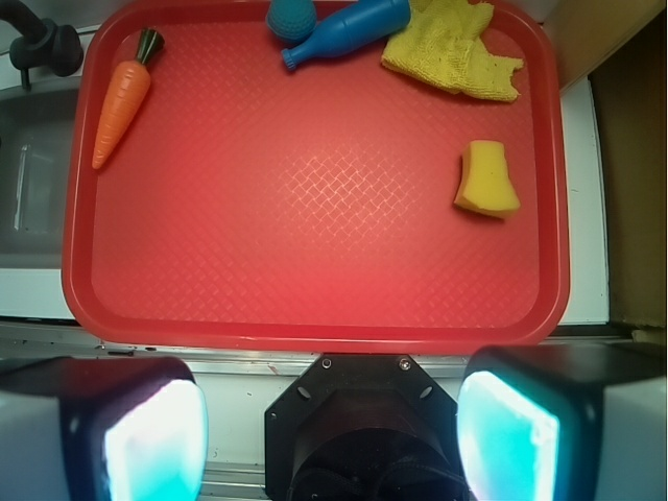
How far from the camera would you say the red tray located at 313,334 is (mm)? 281 millimetres.
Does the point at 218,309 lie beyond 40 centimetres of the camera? No.
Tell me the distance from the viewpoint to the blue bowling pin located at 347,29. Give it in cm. 28.0 centimetres.
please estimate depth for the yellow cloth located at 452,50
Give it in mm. 287 millimetres.
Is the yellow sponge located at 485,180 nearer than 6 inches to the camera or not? No.
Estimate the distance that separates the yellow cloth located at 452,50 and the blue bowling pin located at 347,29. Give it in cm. 9.3 centimetres.
